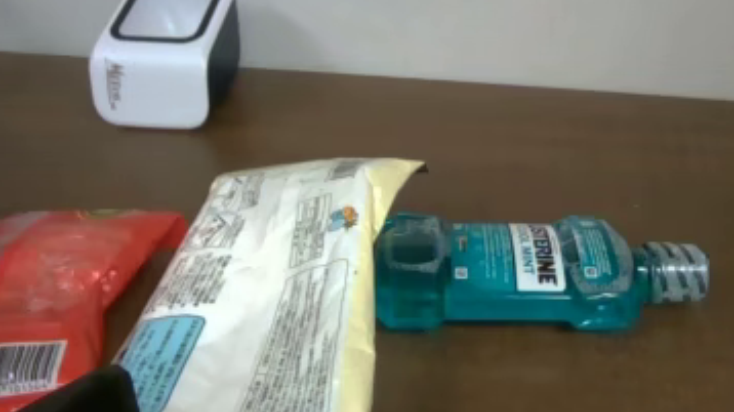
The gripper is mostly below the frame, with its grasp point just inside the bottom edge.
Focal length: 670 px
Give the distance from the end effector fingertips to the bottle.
Roughly 9.7 inches
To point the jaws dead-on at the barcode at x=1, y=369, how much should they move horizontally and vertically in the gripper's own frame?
Left: 7.3 inches, then down: 4.6 inches
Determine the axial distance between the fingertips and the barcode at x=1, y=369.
Roughly 5.2 inches
